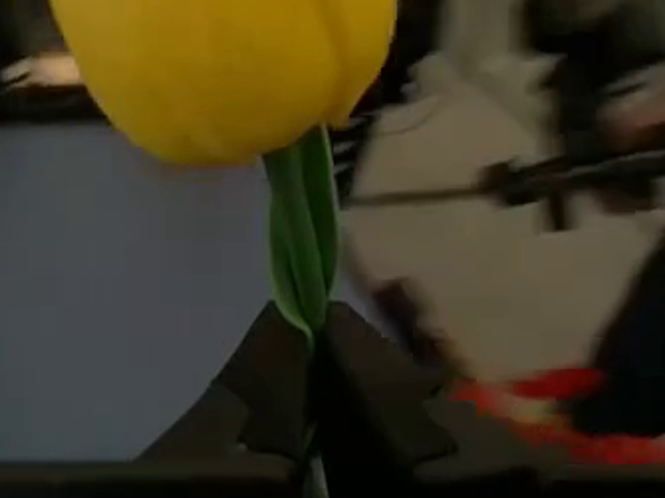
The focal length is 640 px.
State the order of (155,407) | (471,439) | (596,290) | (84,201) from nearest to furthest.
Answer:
(471,439) → (155,407) → (84,201) → (596,290)

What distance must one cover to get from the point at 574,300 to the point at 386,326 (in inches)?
52.11

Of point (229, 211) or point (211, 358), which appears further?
point (229, 211)

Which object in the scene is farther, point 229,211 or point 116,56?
point 229,211

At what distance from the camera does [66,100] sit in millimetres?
815

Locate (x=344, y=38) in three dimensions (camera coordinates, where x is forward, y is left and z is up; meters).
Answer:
(0.086, -0.001, 0.028)

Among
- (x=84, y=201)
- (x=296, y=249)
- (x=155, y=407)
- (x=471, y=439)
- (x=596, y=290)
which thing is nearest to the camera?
(x=471, y=439)

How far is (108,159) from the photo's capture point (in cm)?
77.4

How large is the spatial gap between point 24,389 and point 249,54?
53.0 cm

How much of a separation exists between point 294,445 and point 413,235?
1.841m

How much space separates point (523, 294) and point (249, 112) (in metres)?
1.806

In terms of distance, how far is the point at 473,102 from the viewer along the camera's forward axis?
2.579 meters

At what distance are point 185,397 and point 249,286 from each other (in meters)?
0.152

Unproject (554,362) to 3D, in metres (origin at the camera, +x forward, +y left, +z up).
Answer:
(1.657, -0.539, -0.276)

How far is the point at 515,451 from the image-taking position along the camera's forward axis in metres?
0.064

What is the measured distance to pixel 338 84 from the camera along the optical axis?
0.288 feet

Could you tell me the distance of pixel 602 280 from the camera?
1931 mm

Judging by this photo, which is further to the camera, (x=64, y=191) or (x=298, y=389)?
(x=64, y=191)

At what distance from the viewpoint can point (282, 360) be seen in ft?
0.269

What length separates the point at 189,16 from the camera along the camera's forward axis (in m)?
0.078

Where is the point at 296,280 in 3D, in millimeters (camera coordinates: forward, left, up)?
(99, 6, -5)

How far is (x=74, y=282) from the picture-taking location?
2.039ft

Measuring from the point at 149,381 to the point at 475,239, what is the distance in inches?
58.98
